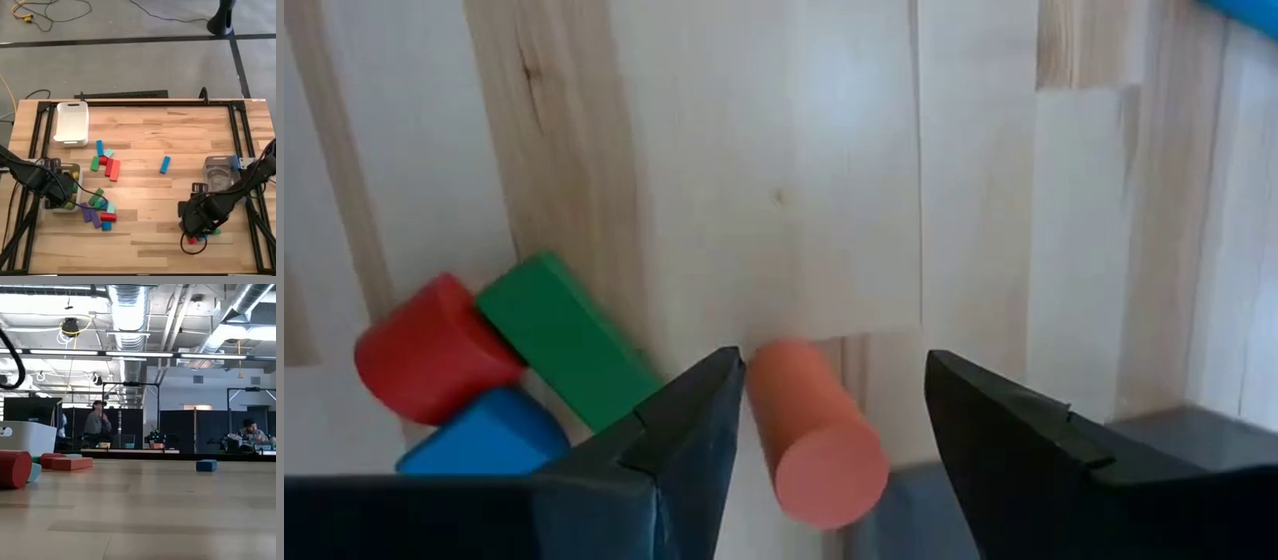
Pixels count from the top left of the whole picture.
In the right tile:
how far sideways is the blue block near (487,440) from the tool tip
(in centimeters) Should be 10 centimeters to the left.
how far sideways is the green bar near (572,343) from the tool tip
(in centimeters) Should be 7 centimeters to the left.
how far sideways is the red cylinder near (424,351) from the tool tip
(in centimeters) Should be 11 centimeters to the left.
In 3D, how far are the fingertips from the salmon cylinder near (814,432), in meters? It measures 0.02 meters.
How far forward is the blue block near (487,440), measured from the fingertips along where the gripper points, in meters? 0.02 meters more.
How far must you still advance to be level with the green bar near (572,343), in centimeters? About 4 centimeters.
